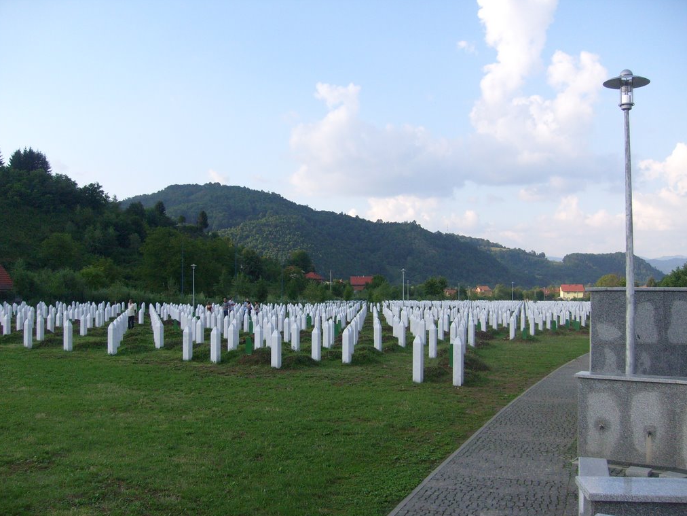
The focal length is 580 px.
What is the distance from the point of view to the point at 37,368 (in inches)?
547

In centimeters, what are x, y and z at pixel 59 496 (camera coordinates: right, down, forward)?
(-262, 220, 538)

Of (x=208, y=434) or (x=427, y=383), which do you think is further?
(x=427, y=383)

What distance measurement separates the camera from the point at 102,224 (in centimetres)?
7307

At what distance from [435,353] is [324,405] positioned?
279 inches

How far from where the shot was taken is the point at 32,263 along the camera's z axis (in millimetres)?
55593

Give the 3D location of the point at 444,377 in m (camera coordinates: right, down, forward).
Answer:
(2.25, 2.65, 12.92)

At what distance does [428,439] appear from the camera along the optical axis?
7.89 meters

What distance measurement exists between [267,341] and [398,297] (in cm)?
4797

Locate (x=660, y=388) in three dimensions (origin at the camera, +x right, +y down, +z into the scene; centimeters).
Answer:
(352, 145, 647)

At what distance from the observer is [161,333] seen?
18.5 m

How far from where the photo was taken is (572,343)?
2325 centimetres

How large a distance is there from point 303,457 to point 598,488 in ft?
11.7

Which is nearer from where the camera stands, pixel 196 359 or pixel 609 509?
pixel 609 509

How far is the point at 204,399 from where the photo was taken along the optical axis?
10.3 meters

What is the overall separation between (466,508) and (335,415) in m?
3.98

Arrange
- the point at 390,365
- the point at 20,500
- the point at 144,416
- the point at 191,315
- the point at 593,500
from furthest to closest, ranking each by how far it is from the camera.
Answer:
the point at 191,315
the point at 390,365
the point at 144,416
the point at 20,500
the point at 593,500

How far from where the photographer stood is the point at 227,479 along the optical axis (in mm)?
5955

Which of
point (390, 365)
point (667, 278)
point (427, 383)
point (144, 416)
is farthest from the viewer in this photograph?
point (667, 278)

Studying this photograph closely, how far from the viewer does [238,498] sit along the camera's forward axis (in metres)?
5.43

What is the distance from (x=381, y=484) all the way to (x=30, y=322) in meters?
16.5

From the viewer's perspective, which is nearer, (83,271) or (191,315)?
(191,315)

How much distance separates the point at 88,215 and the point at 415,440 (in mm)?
73493
